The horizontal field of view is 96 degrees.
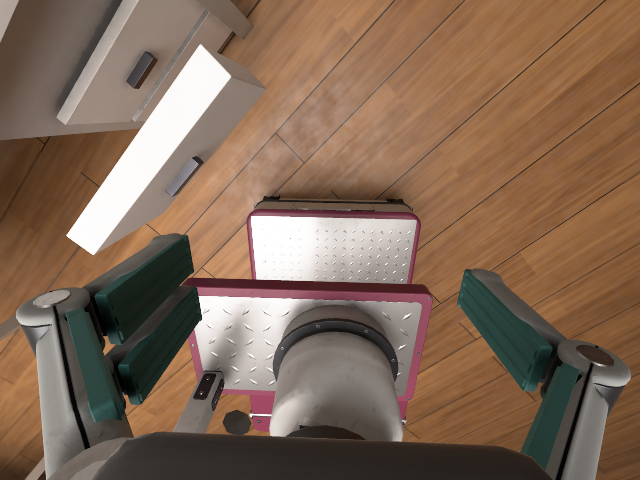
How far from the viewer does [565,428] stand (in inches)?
2.36

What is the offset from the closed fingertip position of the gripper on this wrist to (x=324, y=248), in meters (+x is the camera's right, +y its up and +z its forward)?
(0.011, -0.007, 0.771)

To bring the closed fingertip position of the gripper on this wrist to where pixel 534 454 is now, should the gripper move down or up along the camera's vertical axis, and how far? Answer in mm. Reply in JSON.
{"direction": "down", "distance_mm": 22}

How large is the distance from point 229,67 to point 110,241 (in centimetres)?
32.0

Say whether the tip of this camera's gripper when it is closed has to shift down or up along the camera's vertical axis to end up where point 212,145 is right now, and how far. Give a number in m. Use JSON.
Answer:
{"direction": "up", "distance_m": 0.186}

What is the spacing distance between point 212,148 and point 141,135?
169 mm

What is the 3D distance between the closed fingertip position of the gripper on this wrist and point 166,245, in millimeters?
68

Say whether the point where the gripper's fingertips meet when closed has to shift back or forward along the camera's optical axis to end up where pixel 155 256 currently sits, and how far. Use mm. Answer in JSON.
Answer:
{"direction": "back", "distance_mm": 28}

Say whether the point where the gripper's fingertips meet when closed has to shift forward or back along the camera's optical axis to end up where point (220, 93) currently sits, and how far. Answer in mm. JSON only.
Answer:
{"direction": "forward", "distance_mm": 211}

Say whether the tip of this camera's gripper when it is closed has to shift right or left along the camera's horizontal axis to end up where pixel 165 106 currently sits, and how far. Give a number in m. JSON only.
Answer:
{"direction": "left", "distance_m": 0.189}

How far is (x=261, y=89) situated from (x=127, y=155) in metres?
0.236

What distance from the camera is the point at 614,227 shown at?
1088 millimetres

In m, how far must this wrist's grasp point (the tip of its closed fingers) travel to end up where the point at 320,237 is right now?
0.757

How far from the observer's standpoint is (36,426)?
67.69 inches

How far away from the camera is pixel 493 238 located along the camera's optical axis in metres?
1.124

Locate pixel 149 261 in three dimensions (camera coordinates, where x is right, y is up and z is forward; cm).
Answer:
(-5.9, -0.7, 10.0)

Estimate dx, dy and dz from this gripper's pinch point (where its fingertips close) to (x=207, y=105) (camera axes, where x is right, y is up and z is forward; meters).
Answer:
(-0.138, 0.180, 0.211)

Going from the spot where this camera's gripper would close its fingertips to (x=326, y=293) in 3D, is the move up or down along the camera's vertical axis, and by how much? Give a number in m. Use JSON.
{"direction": "down", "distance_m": 0.053}

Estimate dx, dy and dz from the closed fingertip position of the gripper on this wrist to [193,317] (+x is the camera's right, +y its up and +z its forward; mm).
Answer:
(-61, -16, 0)

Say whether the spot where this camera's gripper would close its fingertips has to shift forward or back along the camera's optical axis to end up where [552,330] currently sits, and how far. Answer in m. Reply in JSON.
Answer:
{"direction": "back", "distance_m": 0.043}
